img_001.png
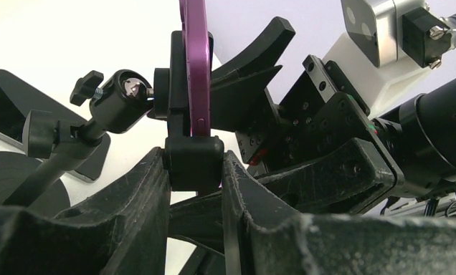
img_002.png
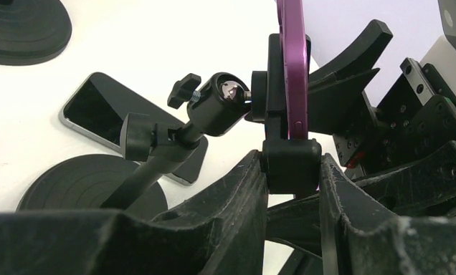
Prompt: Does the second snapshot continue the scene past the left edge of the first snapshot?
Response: yes

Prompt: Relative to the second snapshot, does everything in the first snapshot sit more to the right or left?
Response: left

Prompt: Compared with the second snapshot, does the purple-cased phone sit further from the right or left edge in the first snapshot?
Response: right

